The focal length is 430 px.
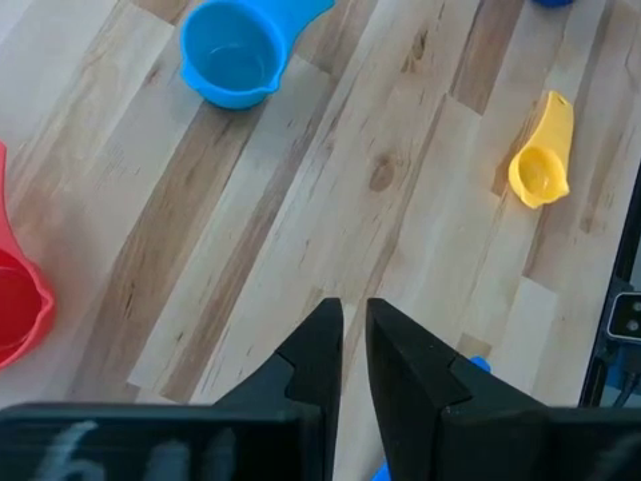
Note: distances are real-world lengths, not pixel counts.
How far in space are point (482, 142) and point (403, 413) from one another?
14.67 inches

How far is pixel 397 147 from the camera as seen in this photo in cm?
37.5

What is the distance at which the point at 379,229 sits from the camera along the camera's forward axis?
0.36m

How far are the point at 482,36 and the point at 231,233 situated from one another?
1.012ft

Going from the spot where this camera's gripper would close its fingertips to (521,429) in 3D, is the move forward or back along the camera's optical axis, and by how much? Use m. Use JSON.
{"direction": "back", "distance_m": 0.068}

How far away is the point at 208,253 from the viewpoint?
319 mm

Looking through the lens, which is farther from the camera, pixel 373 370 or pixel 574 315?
pixel 574 315

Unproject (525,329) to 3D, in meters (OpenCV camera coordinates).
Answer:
(0.184, 0.080, 0.386)

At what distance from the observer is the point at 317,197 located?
1.142ft

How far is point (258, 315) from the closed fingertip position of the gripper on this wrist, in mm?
223

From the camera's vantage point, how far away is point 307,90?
1.176 ft

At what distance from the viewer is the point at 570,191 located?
42.2 cm

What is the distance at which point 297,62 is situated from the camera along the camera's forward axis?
1.178ft

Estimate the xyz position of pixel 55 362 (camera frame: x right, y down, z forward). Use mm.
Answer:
(-175, 81, 282)

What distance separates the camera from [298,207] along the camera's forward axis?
343 mm

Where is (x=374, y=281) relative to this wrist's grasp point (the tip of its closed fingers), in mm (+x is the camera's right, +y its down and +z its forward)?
(34, 13, 243)

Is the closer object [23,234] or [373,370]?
[373,370]

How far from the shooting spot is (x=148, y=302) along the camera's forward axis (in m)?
0.30

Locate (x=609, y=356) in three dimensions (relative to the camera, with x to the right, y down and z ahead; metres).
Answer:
(0.271, 0.108, 0.401)

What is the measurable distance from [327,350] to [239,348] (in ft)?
0.84

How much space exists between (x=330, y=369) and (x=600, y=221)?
455 mm

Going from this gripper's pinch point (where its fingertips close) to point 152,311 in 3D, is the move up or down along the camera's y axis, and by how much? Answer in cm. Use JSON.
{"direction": "down", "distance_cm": 3.0}

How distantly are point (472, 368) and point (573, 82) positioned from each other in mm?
478

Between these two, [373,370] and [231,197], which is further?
[231,197]

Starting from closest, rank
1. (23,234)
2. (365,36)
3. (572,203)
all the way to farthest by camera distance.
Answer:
(23,234) → (365,36) → (572,203)

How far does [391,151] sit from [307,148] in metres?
0.07

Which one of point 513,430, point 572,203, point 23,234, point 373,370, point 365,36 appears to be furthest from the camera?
point 572,203
